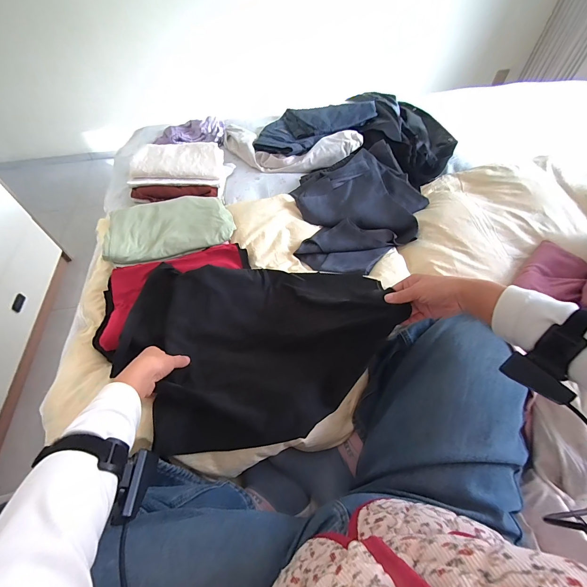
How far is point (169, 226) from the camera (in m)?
0.751
